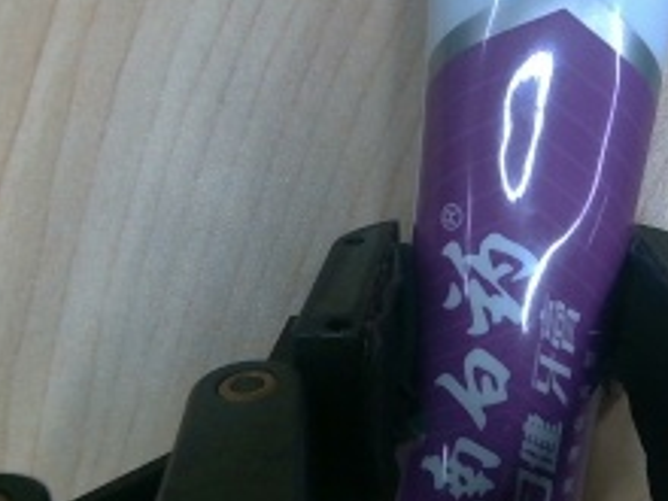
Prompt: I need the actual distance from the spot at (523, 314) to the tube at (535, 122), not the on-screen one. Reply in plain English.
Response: The spot at (523, 314) and the tube at (535, 122) sit about 0.9 in from each other.

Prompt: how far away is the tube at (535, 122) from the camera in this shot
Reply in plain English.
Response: The camera depth at the tube at (535, 122) is 3.0 in.

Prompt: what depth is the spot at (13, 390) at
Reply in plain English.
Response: The estimated depth of the spot at (13, 390) from the camera is 5.2 in.

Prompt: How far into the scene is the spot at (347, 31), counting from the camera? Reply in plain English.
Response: The spot at (347, 31) appears at a camera distance of 4.3 in.

